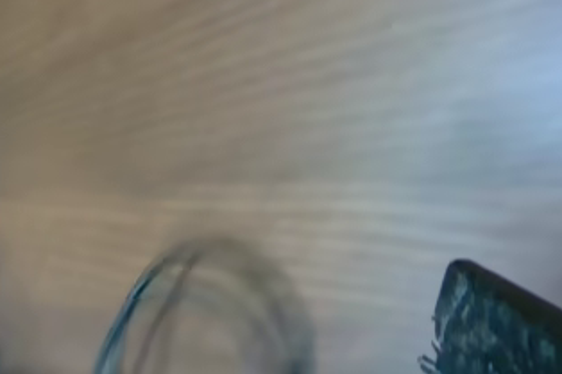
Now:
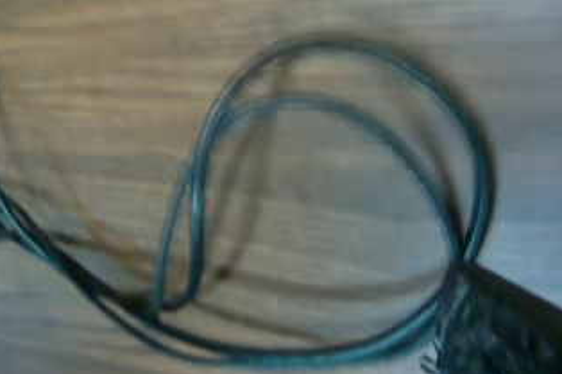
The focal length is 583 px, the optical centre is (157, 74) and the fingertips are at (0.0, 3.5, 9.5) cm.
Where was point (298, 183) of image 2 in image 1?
[190, 358]
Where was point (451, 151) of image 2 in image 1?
[277, 344]
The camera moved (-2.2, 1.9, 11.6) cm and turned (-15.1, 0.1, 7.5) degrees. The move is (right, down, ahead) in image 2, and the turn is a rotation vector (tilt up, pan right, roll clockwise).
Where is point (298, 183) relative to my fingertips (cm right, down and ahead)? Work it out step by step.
Match in image 1: (190, 358)
Lens distortion: small
Corrected for the turn = (190, 358) rotated by (15.1, -0.1, -7.5) degrees = (210, 180)
Disparity in x = 210 − 298 = -88 px
Pixels from centre = 210 − 157 = 53 px
Depth = (focal length × move right − pixels from centre × move ahead) / disparity = (583 × (-2.2) − 53 × 11.6) / (-88) = (-1282.6 − 614.8) / (-88) = -1897.4 / (-88) = 21.6 cm
Right of the camera = (x − centre x) × depth / focal length = (298 − 157) × 21.6 / 583 = 5.2 cm
Down from the camera = (y − centre y) × depth / focal length = (183 − 74) × 21.6 / 583 = 4.0 cm
From the fingertips = (right, down, depth) − fingertips = (5.2, 4.0, 21.6) − (0.0, 3.5, 9.5) = (5.2, 0.5, 12.1) cm
Would the fingertips close on that exact spot? no
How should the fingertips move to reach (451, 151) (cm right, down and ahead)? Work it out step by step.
Match in image 1: (277, 344)
Lens distortion: small
Corrected for the turn = (277, 344) rotated by (15.1, -0.1, -7.5) degrees = (289, 159)
Disparity in x = 289 − 451 = -162 px
Pixels from centre = 289 − 157 = 132 px
Depth = (focal length × move right − pixels from centre × move ahead) / disparity = (583 × (-2.2) − 132 × 11.6) / (-162) = (-1282.6 − 1531.2) / (-162) = -2813.8 / (-162) = 17.4 cm
Right of the camera = (x − centre x) × depth / focal length = (451 − 157) × 17.4 / 583 = 8.8 cm
Down from the camera = (y − centre y) × depth / focal length = (151 − 74) × 17.4 / 583 = 2.3 cm
From the fingertips = (right, down, depth) − fingertips = (8.8, 2.3, 17.4) − (0.0, 3.5, 9.5) = (8.8, -1.2, 7.9) cm
Would the fingertips close on that exact spot? no
